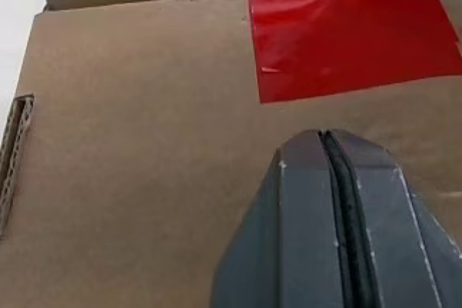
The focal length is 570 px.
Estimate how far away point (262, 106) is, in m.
0.119
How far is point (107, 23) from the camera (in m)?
0.136
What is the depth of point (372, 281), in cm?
6.0
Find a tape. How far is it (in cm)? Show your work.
Pixel: (351, 37)
Edges: (254, 48), (449, 21)
Span in the image = √((449 - 254)² + (48 - 21)²) = 197 px
True span ≈ 4.6 cm
Depth = focal length · true span / span in the image = 570 · 4.6 / 197 = 13.3 cm
